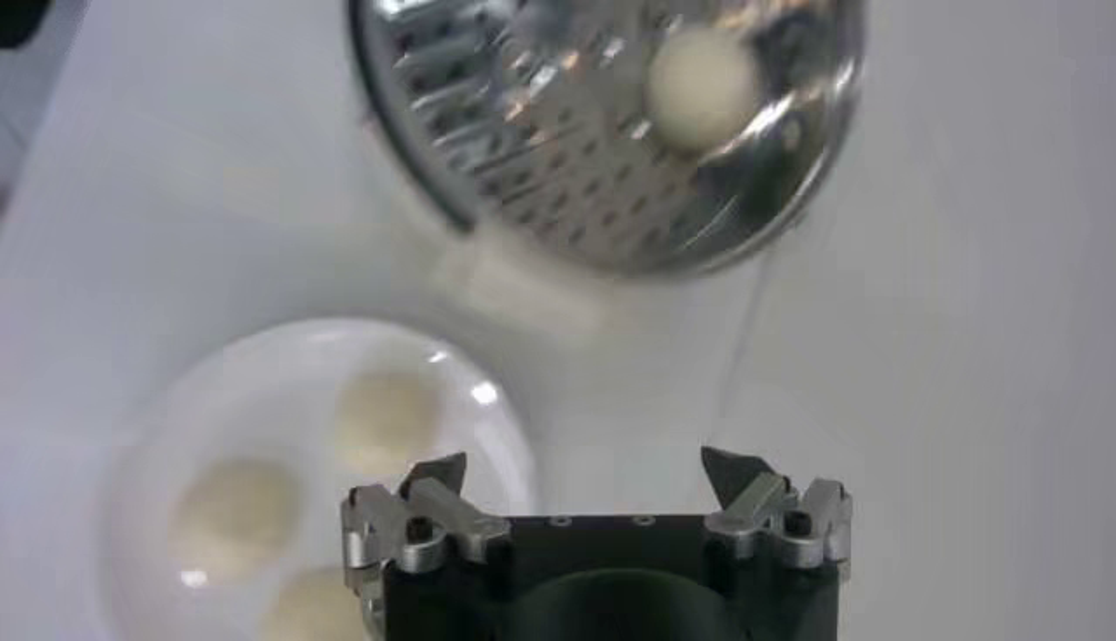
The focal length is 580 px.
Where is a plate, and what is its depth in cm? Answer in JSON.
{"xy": [210, 401], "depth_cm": 40.6}
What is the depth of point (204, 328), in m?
0.410
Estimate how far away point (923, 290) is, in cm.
68.3
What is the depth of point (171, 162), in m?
0.396
